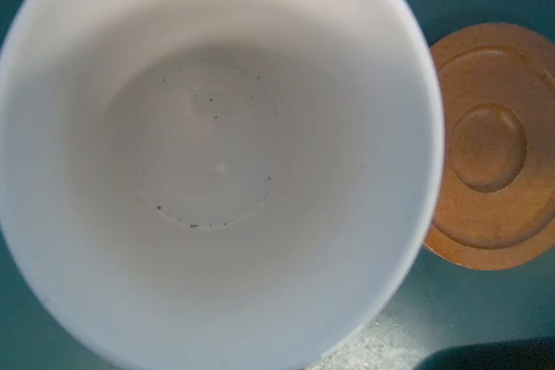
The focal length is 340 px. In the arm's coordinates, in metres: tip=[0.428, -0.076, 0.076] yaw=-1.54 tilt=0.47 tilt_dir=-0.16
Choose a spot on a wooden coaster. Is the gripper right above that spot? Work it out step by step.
Wooden coaster: pixel (518, 107)
Where the gripper would land: (231, 336)
Gap right in the image ≈ 0.142 m
Gap up in the image ≈ 0.064 m
Image right, in the arm's axes = (cos(yaw), sin(yaw)) = (cos(-1.54), sin(-1.54)) = (0.031, -1.000)
Image up, in the arm's axes = (-sin(yaw), cos(yaw)) = (1.000, 0.031)
Move = gap right · image right + gap up · image up = 0.142 · (0.031, -1.000) + 0.064 · (1.000, 0.031) = (0.068, -0.140) m
Target = tip + move = (0.428, -0.076) + (0.068, -0.140) = (0.496, -0.216) m
Distance to move = √(0.068² + (-0.140)²) = 0.156 m
Lined up (within 0.02 m)? 0.156 ≥ 0.02, so no
